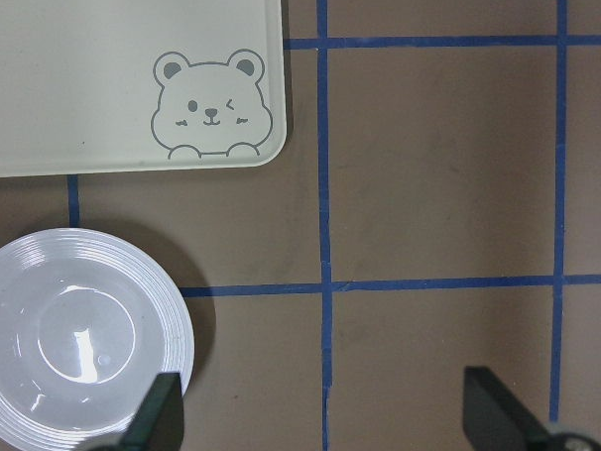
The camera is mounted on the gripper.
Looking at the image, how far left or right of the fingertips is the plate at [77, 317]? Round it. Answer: Left by 22cm.
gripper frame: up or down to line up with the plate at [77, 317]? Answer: Down.
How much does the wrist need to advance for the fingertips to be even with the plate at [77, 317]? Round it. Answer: ~28cm.
